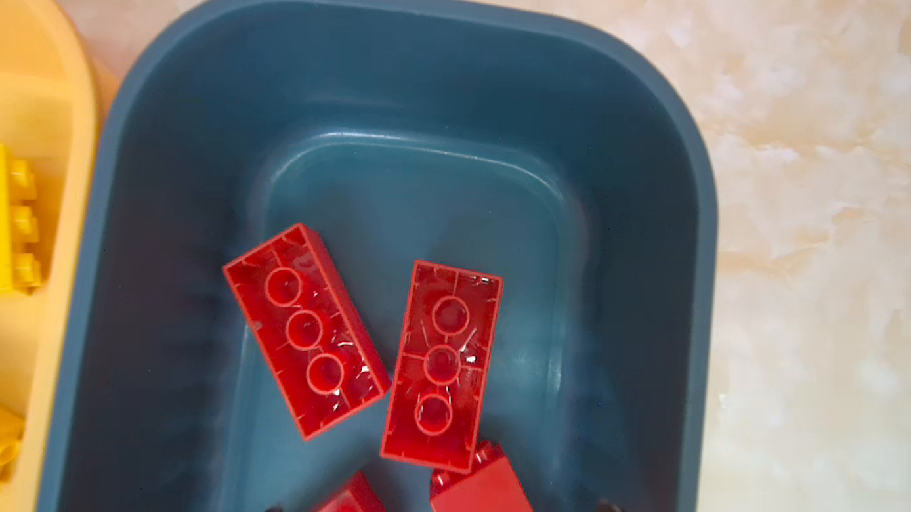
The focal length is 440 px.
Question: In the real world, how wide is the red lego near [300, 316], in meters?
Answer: 0.035 m

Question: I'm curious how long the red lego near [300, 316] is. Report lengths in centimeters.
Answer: 6.4 cm

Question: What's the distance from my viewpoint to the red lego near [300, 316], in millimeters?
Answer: 154 mm

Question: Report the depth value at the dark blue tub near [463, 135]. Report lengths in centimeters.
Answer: 17.3 cm

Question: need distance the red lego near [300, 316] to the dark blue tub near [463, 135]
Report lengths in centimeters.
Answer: 8.9 cm

